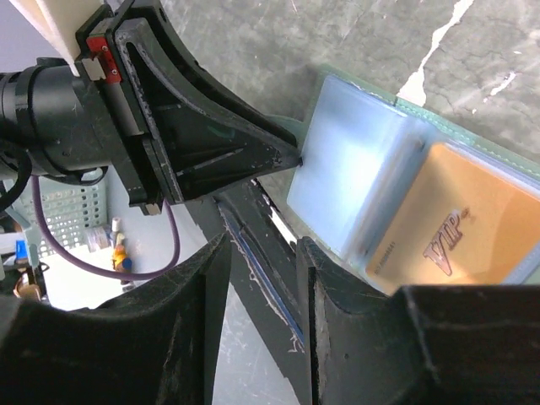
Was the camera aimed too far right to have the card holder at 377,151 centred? No
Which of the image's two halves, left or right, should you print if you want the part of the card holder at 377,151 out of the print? Left
